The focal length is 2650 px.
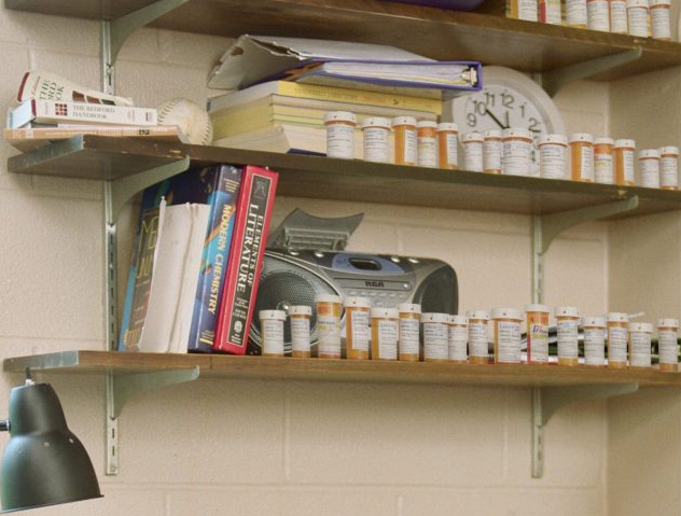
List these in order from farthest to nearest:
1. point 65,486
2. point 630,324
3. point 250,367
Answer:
point 630,324, point 250,367, point 65,486

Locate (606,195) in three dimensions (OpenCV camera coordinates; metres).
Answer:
(0.47, -0.11, 4.69)

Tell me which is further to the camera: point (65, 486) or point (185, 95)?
point (185, 95)

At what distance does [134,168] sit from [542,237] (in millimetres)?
1170

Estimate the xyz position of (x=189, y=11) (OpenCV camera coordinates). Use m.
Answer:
(-0.24, -0.39, 4.23)

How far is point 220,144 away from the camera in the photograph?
14.2 ft

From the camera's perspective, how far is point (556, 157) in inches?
182

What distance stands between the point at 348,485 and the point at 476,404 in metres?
0.37

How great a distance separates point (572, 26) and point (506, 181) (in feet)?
1.18

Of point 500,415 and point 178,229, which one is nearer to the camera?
point 178,229

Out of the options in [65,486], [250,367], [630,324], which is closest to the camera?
[65,486]

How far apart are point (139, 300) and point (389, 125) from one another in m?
0.52

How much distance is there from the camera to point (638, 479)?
5.01 meters

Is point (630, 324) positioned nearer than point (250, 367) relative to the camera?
No

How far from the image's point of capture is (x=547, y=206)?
16.0 feet

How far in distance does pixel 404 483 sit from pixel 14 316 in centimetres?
92

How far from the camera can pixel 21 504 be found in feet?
11.2

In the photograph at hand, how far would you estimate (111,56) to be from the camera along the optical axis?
4302 millimetres

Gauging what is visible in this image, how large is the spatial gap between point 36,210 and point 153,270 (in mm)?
256

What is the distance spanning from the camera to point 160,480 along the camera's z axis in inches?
170

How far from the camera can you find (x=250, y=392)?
14.7ft

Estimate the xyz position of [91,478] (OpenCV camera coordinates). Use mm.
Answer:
(-325, 288, 3451)

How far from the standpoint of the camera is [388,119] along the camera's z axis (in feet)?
14.4
